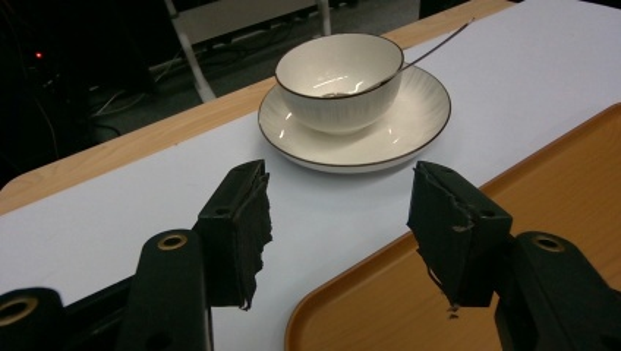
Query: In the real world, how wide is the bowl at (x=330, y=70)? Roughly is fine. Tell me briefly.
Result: I'd say 11 centimeters.
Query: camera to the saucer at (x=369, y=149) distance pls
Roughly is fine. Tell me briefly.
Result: 30 centimeters or so.
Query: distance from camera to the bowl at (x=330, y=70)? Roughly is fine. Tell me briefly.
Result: 33 centimeters or so.
